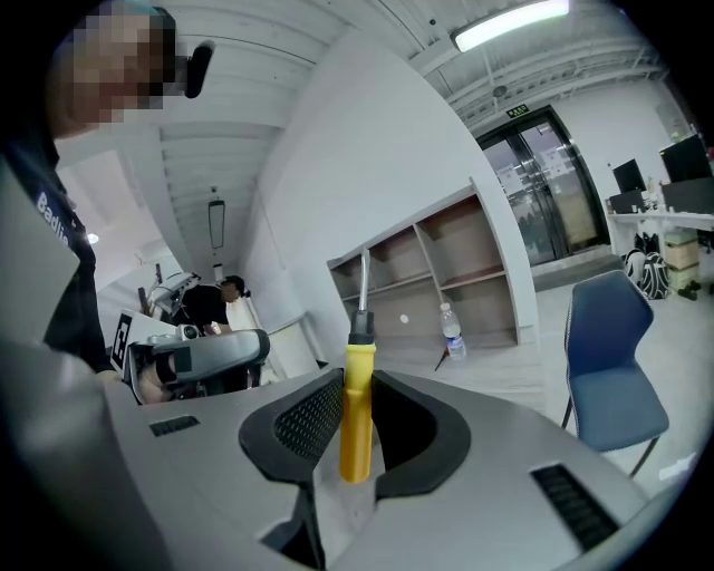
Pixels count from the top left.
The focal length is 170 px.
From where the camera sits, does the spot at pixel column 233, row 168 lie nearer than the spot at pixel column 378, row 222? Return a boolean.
False

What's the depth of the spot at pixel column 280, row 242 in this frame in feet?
5.4 feet.

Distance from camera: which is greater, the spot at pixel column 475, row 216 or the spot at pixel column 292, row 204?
The spot at pixel column 292, row 204.

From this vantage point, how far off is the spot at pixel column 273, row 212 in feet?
5.1 feet.

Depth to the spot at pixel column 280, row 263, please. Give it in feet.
5.8 feet.

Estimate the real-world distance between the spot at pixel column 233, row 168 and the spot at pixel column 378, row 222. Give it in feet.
5.9 feet.

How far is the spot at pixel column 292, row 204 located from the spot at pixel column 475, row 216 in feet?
4.3 feet.

